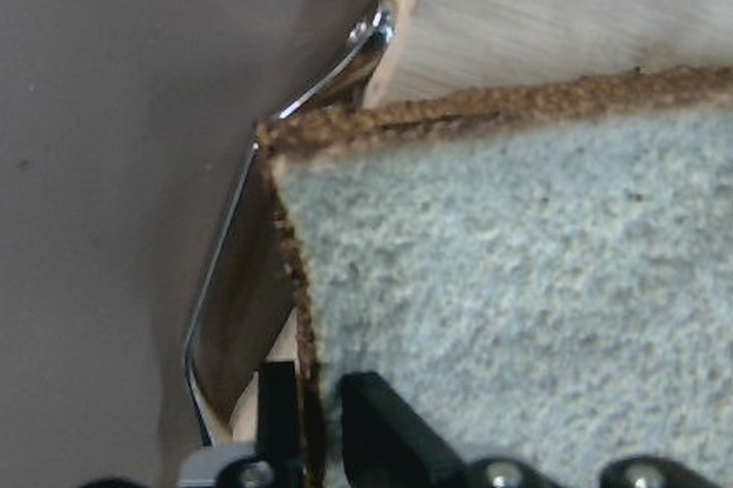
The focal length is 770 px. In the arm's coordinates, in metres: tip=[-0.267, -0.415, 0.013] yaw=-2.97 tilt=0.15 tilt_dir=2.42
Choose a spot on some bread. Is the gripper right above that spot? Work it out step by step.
Bread: pixel (558, 263)
Going straight down, the gripper lands at: (325, 410)
Error right in the picture ≈ 0.043 m
Error up in the picture ≈ 0.034 m
Picture right, in the arm's axes = (cos(yaw), sin(yaw)) = (cos(-2.97), sin(-2.97)) = (-0.985, -0.171)
Picture up, in the arm's axes = (-sin(yaw), cos(yaw)) = (0.171, -0.985)
Move = error right × picture right + error up × picture up = 0.043 × (-0.985, -0.171) + 0.034 × (0.171, -0.985) = (-0.037, -0.041) m
Target = tip + move = (-0.267, -0.415) + (-0.037, -0.041) = (-0.304, -0.456) m
Length of the move = √((-0.037)² + (-0.041)²) = 0.055 m
Lined up (within 0.02 m)? 0.055 ≥ 0.02, so no
